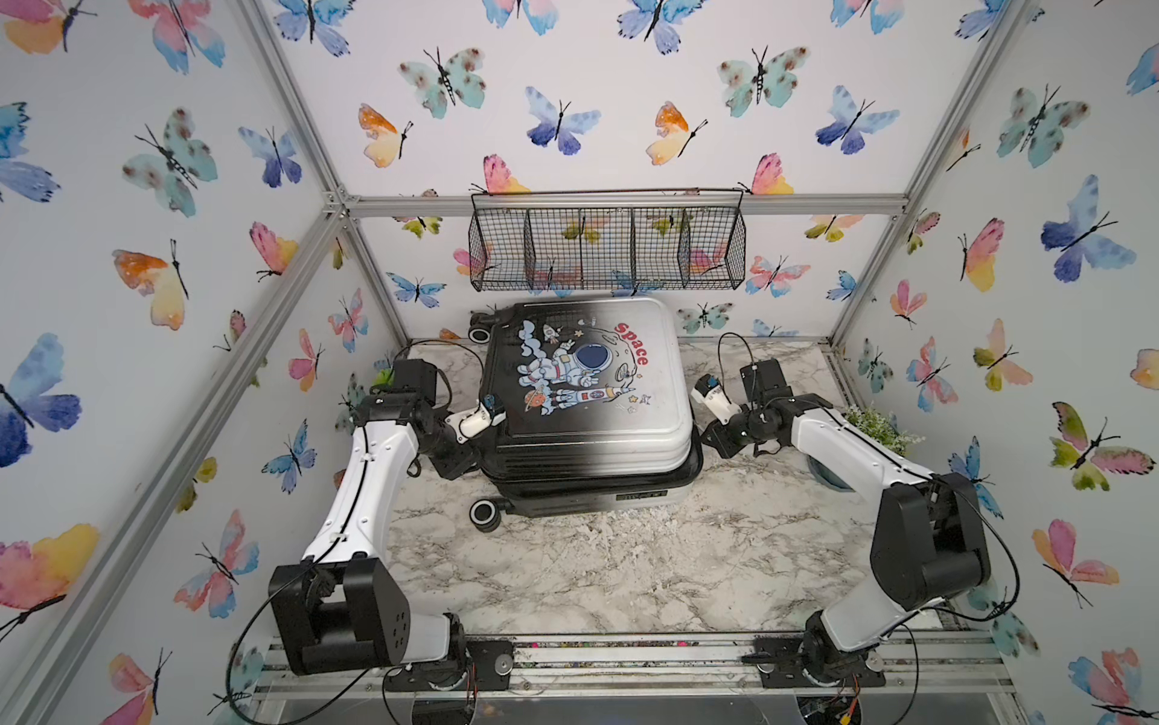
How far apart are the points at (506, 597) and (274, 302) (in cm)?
64.2
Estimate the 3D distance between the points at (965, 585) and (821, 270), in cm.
81.7
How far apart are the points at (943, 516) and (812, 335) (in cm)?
84.2
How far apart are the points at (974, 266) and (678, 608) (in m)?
0.808
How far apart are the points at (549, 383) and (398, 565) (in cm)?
44.9
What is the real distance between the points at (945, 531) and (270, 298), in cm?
100.9
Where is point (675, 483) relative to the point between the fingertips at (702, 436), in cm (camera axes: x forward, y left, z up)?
-6.0, 6.5, -8.1
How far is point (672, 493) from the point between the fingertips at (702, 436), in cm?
13.3
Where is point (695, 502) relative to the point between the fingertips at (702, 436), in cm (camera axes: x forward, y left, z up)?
2.5, 0.9, -13.9
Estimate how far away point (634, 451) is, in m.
0.781
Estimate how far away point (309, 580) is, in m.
0.431
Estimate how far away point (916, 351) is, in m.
0.955
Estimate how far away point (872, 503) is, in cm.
51.8
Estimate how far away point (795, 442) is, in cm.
64.3
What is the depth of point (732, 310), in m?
1.206
